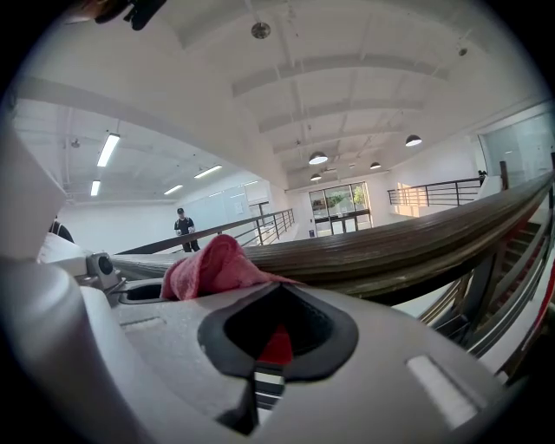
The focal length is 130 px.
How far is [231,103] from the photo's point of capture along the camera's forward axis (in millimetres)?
2010

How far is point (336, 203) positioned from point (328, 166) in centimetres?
223.9

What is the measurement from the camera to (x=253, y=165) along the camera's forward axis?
10.192 ft

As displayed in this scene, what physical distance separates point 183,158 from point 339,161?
276.22 inches

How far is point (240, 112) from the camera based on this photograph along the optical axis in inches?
93.19

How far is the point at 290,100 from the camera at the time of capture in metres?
2.594

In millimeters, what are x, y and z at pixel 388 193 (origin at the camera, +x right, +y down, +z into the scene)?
(6221, -1416, 6315)

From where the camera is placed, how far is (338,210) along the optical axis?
7.305m

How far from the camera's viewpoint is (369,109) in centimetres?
271.7

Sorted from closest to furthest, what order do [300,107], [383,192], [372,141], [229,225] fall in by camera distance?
[229,225] → [300,107] → [372,141] → [383,192]

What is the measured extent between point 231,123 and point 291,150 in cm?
318.0

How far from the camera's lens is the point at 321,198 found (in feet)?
24.286

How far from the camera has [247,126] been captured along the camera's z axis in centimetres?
272.1

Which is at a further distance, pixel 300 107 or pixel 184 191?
pixel 184 191

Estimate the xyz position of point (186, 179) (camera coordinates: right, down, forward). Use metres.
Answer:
(-4.503, -1.813, 5.284)

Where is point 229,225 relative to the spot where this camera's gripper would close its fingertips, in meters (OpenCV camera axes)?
(-0.748, 0.046, 1.697)

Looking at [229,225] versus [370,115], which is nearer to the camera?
[229,225]

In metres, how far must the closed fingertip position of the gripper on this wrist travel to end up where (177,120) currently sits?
1.746

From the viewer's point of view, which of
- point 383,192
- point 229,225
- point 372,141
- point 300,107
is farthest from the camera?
point 383,192

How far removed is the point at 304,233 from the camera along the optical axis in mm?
7650

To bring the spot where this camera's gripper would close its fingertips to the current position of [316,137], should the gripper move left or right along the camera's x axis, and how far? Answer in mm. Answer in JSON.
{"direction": "right", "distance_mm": 1287}

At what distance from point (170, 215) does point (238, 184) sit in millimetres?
4041

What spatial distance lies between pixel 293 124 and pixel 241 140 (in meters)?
2.039

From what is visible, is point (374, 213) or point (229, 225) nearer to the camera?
point (229, 225)

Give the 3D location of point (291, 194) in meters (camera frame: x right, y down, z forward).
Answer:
(0.578, -1.373, 7.546)

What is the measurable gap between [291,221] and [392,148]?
246.24 inches

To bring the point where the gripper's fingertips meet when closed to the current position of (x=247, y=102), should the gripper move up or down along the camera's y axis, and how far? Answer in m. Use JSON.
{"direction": "up", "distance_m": 2.776}
